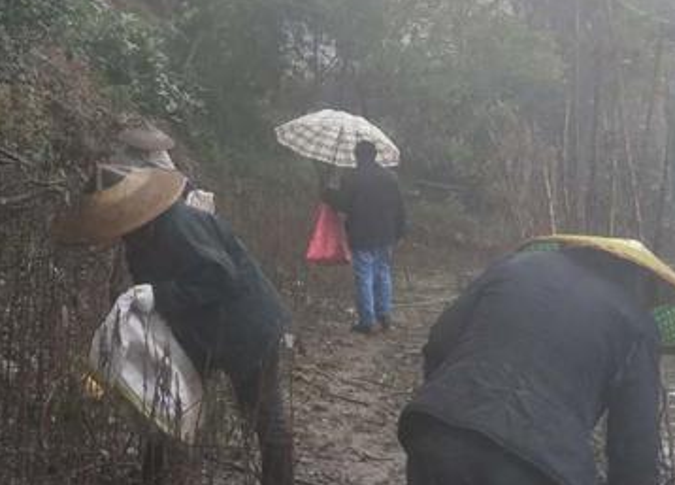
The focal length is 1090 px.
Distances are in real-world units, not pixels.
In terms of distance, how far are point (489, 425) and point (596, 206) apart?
372 cm

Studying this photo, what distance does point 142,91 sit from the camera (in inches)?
375

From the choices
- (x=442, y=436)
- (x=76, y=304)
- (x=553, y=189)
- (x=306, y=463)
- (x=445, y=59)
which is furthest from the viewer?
(x=445, y=59)

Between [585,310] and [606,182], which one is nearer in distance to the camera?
[585,310]

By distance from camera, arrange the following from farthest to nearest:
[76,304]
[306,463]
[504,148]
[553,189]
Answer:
[504,148], [553,189], [306,463], [76,304]

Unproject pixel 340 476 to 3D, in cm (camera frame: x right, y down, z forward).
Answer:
(1, 105, 494)

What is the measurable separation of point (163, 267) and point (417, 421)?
52.8 inches

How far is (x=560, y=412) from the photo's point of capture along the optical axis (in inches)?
97.1

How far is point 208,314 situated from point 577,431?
1522 mm

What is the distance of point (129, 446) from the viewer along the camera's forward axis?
12.1 feet

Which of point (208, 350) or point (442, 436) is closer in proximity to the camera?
point (442, 436)

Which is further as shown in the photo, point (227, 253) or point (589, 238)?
point (227, 253)

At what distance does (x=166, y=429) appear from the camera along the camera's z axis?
10.8ft

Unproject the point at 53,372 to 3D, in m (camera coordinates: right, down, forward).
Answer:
(-0.75, 0.35, 2.86)

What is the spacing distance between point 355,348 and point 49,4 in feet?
10.8

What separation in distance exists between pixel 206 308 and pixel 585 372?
4.85 ft

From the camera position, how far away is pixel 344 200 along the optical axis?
816 cm

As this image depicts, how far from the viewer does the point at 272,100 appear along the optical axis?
1638 cm

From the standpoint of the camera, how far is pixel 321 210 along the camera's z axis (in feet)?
28.6

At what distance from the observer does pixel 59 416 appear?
2.78m

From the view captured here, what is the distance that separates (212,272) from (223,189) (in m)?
7.78

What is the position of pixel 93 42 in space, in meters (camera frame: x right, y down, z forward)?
(-1.96, -1.60, 8.64)

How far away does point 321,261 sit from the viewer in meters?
8.48
